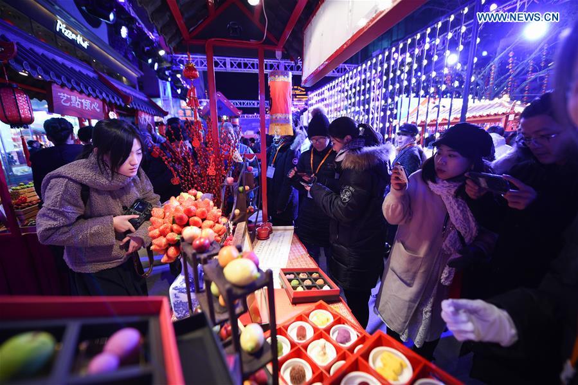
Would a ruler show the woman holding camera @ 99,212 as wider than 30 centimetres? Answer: yes
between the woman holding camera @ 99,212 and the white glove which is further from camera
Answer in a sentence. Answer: Of the woman holding camera @ 99,212 and the white glove, the more distant from the viewpoint is the woman holding camera.
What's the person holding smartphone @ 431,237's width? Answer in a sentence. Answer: The breadth of the person holding smartphone @ 431,237 is about 49.9 centimetres.
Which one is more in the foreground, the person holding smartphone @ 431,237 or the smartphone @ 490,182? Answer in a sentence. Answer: Comparing how far the person holding smartphone @ 431,237 and the smartphone @ 490,182 are from the camera, the nearer is the smartphone.
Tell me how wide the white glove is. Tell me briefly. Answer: Edge to edge, the white glove spans 9.5 centimetres.
